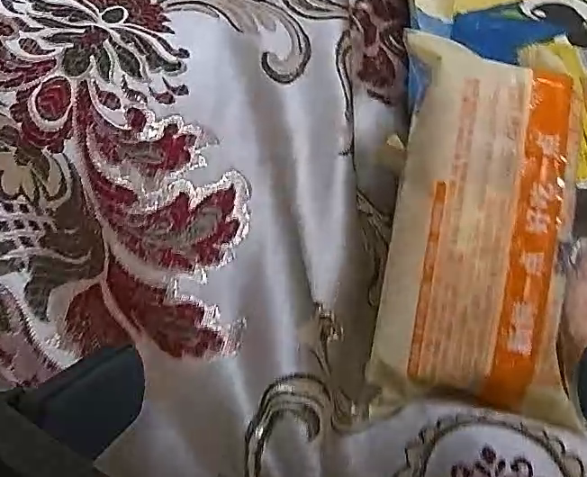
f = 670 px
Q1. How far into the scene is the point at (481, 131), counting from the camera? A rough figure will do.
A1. 20 cm

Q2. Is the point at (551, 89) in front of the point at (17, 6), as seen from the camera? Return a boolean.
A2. true

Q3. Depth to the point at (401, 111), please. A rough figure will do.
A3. 30 cm

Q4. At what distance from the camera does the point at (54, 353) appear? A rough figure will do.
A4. 17 cm

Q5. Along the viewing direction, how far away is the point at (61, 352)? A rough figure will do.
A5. 17 cm

